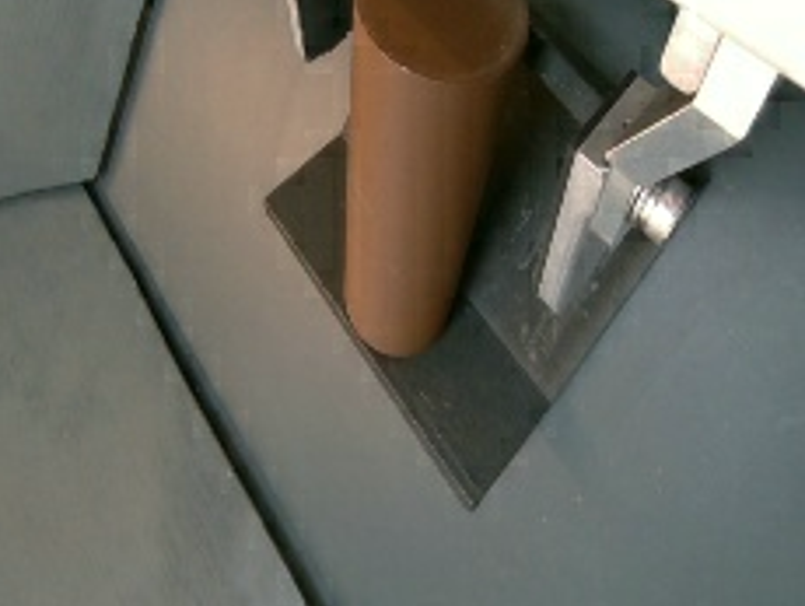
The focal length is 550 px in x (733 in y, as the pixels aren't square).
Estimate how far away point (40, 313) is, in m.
0.320
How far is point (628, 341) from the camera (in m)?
0.185
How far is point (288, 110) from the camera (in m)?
0.259
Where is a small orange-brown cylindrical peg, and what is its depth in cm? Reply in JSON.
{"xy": [439, 22], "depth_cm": 11.9}
